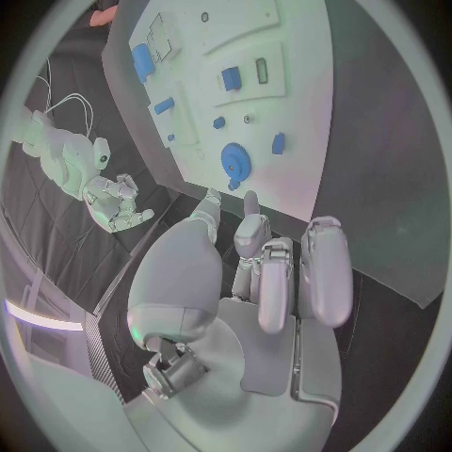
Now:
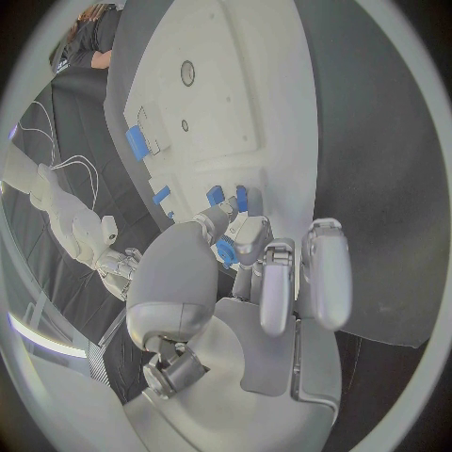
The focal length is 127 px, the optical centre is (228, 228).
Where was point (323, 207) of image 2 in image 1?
[342, 83]
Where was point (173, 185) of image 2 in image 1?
[178, 96]
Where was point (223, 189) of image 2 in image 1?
[240, 70]
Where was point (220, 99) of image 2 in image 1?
out of view
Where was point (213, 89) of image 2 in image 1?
out of view
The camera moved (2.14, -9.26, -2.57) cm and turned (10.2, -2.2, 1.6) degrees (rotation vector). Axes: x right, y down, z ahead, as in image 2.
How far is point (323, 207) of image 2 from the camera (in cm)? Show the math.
In image 1: (342, 83)
Lens distortion: too large to triangulate
Estimated depth ≈ 10.5 cm
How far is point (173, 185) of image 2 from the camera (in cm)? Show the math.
In image 1: (178, 96)
Lens distortion: too large to triangulate
Estimated depth ≈ 23.2 cm
